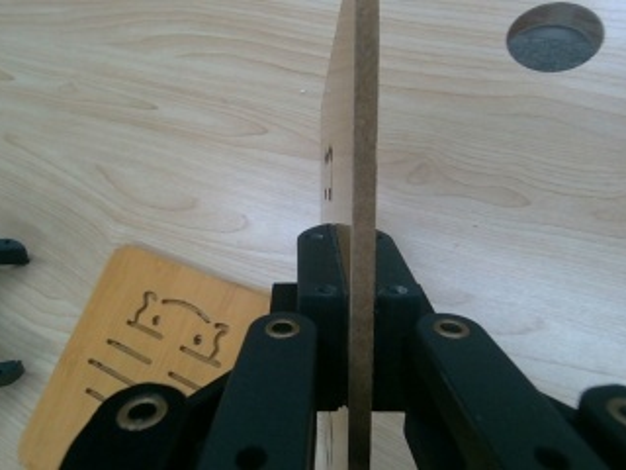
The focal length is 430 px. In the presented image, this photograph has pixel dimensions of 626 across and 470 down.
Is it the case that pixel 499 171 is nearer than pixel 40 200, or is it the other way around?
pixel 499 171

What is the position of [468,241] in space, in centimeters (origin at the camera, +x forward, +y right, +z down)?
(22.1, 8.1, 0.4)

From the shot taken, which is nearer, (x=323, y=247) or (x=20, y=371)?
(x=323, y=247)

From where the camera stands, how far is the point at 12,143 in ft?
1.173

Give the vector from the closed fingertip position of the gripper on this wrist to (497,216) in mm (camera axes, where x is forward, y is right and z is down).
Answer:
(109, 89, -16)

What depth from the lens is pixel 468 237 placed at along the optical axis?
0.222 meters

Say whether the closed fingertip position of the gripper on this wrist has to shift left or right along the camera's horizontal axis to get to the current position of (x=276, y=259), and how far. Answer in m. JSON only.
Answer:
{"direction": "left", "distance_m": 0.028}

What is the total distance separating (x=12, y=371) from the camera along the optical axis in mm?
251

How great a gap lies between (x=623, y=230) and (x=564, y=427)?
19.3 centimetres

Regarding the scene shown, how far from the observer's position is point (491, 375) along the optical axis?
61 millimetres

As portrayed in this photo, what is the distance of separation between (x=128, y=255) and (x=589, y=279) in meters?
0.257

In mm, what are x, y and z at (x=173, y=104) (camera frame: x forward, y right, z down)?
(316, -105, -97)

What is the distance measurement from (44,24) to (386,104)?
358 millimetres

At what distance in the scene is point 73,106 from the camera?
350 mm

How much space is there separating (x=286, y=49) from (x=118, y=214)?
16.6 centimetres

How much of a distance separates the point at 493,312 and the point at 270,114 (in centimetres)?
18.4

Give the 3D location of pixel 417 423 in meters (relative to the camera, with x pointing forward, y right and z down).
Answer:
(0.075, 0.018, 0.033)

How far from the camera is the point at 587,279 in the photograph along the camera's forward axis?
20.0 cm

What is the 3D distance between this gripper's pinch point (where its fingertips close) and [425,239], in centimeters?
12.7

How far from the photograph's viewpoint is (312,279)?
86 mm

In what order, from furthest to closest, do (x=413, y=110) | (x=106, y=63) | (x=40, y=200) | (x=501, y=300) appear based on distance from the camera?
(x=106, y=63) → (x=40, y=200) → (x=413, y=110) → (x=501, y=300)

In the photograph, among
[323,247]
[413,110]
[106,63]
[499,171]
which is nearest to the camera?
[323,247]

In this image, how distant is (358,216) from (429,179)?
0.179 meters

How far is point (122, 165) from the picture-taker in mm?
310

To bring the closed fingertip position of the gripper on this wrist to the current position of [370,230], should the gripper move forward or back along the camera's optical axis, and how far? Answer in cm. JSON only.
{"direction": "back", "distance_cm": 4.1}

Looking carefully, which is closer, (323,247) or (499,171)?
(323,247)

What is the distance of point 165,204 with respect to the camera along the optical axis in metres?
0.286
